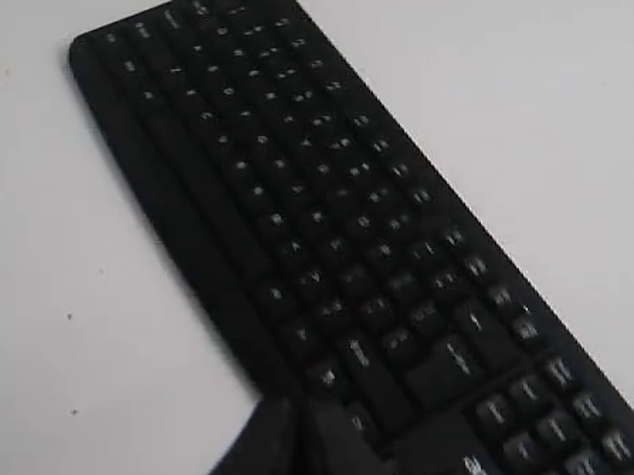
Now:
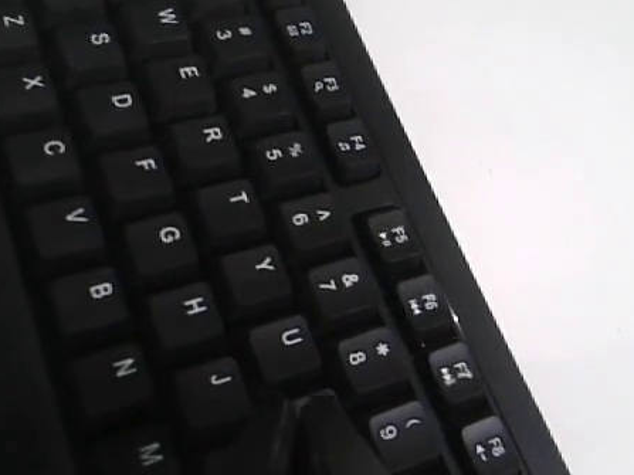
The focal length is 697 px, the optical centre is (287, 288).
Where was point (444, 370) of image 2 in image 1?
[393, 170]
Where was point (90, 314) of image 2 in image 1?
[237, 174]
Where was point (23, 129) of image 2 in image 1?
[193, 114]
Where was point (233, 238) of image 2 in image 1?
[289, 137]
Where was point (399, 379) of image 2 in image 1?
[373, 177]
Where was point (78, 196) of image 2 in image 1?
[221, 133]
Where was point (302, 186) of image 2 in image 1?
[316, 112]
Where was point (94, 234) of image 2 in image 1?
[231, 146]
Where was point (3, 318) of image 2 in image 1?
[205, 182]
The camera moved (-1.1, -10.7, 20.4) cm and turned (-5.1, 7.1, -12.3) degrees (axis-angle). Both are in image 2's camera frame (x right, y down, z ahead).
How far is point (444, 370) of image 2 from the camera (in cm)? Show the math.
Same point in image 1: (393, 170)
Lens distortion: small
With the camera's turn undone = (393, 170) rotated by (5.1, -7.1, 12.3) degrees = (337, 124)
Shift in y = 124 - 370 = -246 px
Pixels from centre = 124 - 288 = -164 px
Depth = (focal length · move down - pixels from centre · move ahead) / shift = (697 · (-10.7) - (-164) · 20.4) / (-246) = (-7457.9 - (-3345.6)) / (-246) = -4112.3 / (-246) = 16.7 cm
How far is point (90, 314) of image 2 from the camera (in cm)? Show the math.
Same point in image 1: (237, 174)
Lens distortion: small
With the camera's turn undone = (237, 174) rotated by (5.1, -7.1, 12.3) degrees = (181, 90)
Shift in y = 90 - 314 = -224 px
Pixels from centre = 90 - 288 = -198 px
Depth = (focal length · move down - pixels from centre · move ahead) / shift = (697 · (-10.7) - (-198) · 20.4) / (-224) = (-7457.9 - (-4039.2)) / (-224) = -3418.7 / (-224) = 15.3 cm
